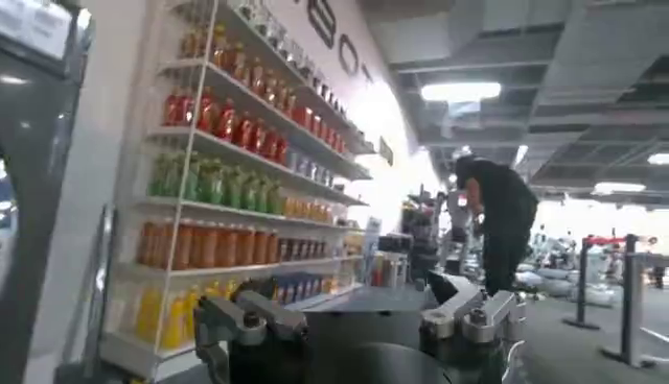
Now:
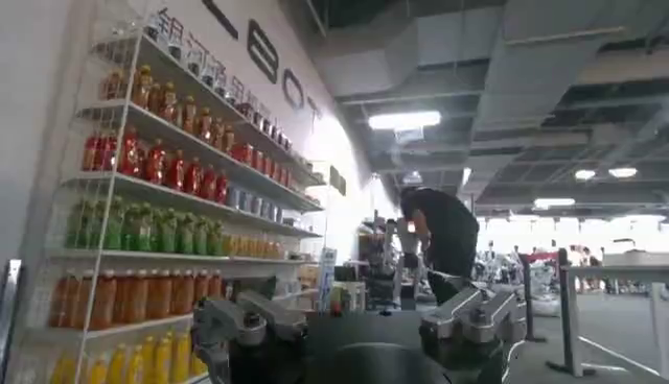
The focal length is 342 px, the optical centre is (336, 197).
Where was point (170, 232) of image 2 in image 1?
[236, 188]
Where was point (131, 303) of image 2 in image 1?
[203, 250]
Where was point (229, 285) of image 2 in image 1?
[284, 244]
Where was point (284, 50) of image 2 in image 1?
[342, 13]
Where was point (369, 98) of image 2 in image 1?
[424, 66]
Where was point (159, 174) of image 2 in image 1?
[228, 133]
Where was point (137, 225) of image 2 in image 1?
[209, 180]
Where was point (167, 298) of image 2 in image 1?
[232, 250]
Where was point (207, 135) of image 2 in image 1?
[271, 97]
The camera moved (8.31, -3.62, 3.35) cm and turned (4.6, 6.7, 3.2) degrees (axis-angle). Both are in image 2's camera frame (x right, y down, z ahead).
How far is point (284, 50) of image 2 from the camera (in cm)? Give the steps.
Match in image 1: (342, 13)
Lens distortion: small
With the camera's turn undone = (342, 13) rotated by (-4.6, -6.7, -3.2) degrees = (293, 47)
Parallax in x = 293 - 284 = 9 px, too small to triangulate
Estimated depth ≈ 296.8 cm
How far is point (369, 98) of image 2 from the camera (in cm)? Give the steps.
Match in image 1: (424, 66)
Lens distortion: small
With the camera's turn undone = (424, 66) rotated by (-4.6, -6.7, -3.2) degrees = (374, 96)
Parallax in x = 374 - 369 = 5 px, too small to triangulate
Estimated depth ≈ 396.4 cm
